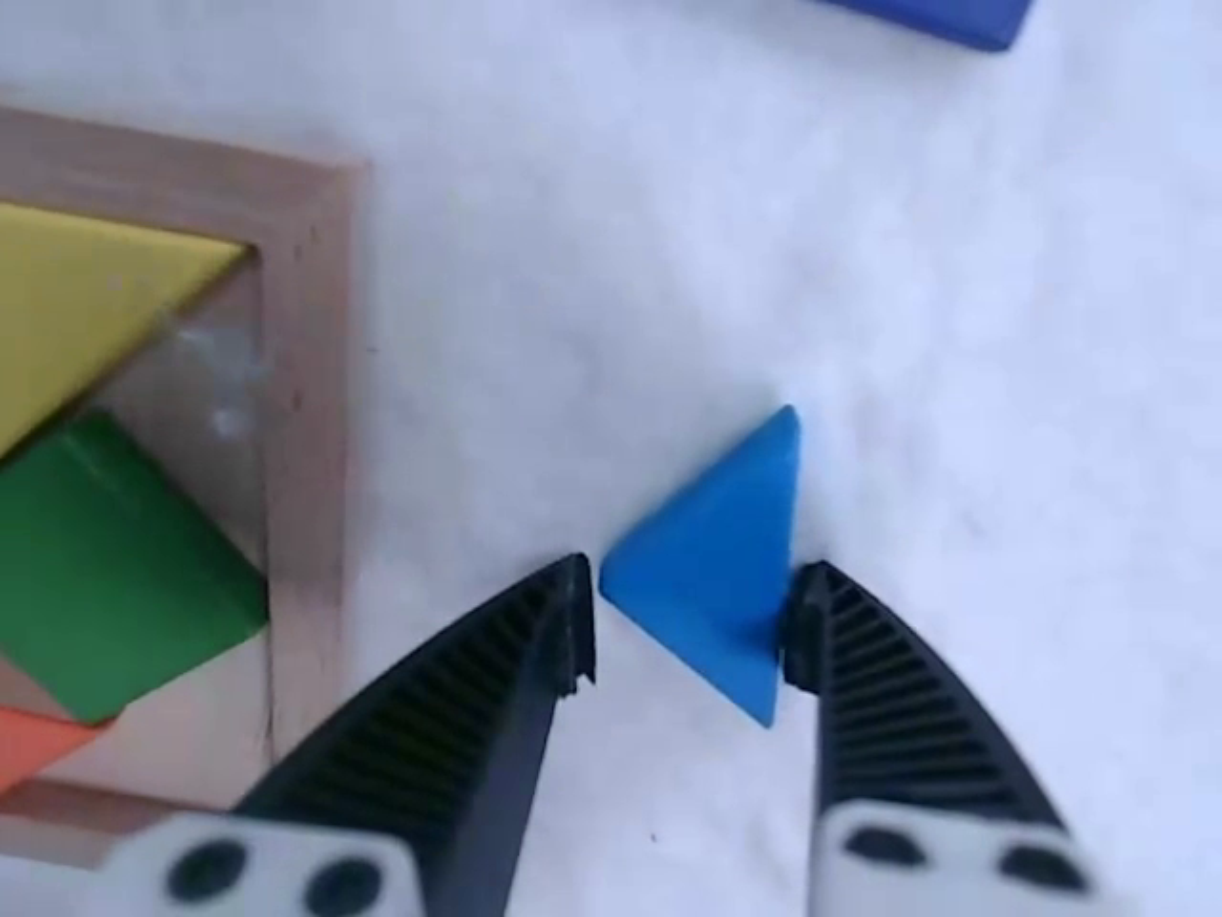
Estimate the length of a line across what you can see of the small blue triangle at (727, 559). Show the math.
True size ~ 2.4 cm
Endpoints: (612, 547), (790, 567)
Apparent size = sqrt((790 - 612)**2 + (567 - 547)**2) = 179 px
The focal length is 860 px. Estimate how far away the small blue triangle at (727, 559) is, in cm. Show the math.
Depth = focal length * true size / apparent size = 860 * 2.4 / 179 = 11.5 cm
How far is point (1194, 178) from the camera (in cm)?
9.6
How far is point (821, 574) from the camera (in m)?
0.116
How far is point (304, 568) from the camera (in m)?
0.120
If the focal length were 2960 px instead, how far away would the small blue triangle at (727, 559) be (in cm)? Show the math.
Depth = focal length * true size / apparent size = 2960 * 2.4 / 179 = 39.7 cm
